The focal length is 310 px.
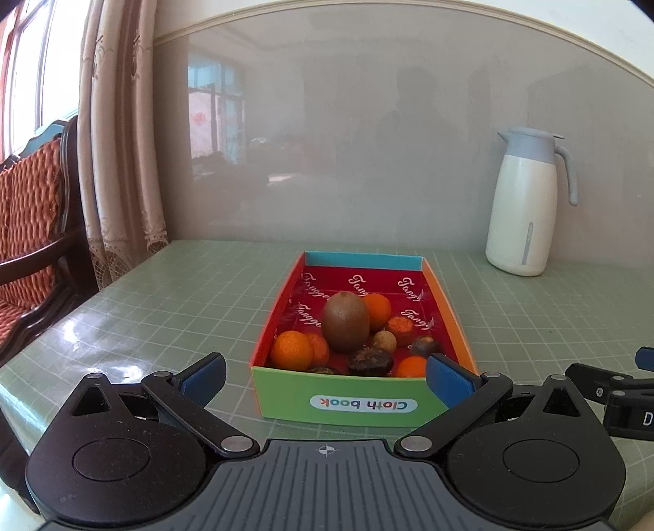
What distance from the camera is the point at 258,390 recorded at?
0.694ft

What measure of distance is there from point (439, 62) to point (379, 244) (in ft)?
1.334

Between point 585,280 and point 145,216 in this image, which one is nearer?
point 585,280

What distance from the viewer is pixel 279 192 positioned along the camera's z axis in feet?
2.030

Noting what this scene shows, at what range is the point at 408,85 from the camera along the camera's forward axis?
486 millimetres

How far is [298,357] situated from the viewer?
24.1 centimetres

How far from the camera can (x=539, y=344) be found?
0.985 feet

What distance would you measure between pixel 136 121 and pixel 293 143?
37.5 centimetres

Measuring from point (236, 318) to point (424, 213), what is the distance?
1.383ft

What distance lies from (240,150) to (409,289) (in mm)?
456

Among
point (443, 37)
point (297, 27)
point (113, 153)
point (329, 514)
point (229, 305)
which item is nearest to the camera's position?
point (329, 514)

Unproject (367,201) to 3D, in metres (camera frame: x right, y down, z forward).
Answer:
(0.083, -0.161, 0.596)

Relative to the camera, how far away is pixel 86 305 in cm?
37.0

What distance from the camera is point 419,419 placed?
21.1 centimetres

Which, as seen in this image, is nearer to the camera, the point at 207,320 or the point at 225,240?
the point at 207,320

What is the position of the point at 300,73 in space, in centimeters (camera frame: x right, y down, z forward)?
(-5.2, -41.8, 51.0)

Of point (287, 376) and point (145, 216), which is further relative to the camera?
point (145, 216)

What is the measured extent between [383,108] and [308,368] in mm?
501

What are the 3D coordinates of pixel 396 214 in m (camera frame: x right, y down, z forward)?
(0.141, -0.136, 0.595)

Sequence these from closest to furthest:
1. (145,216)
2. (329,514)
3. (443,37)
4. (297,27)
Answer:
1. (329,514)
2. (443,37)
3. (297,27)
4. (145,216)

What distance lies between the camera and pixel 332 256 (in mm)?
410

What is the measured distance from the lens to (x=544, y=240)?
1.429 ft

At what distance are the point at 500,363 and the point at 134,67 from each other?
863 millimetres
